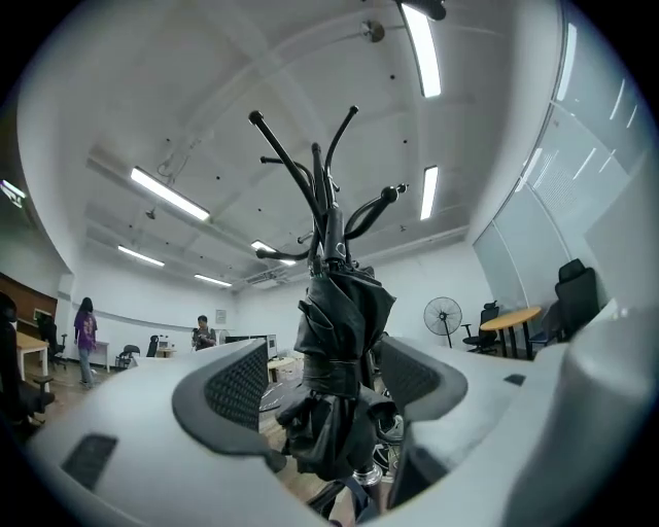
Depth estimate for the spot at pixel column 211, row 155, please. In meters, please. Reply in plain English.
1.88 m, roughly.

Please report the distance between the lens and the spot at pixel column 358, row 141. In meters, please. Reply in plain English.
Maybe 2.25 m.

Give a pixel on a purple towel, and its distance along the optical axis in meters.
This photo doesn't show any purple towel.

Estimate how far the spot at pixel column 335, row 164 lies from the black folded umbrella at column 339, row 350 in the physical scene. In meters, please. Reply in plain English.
Around 3.14 m, point to point.

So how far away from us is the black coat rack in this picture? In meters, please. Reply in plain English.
Around 0.30 m.

